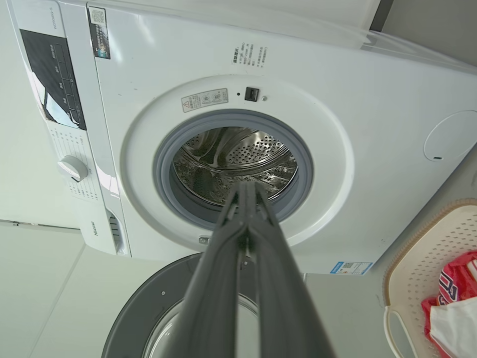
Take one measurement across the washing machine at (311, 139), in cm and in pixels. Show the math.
Real size ≈ 83.5 cm
Opposite edges: (43, 120), (467, 151)
Size in pixels = √((467 - 43)² + (151 - 120)²) = 425 px
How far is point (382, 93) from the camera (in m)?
0.41
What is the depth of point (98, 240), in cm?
65.4
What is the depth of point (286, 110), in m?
0.44
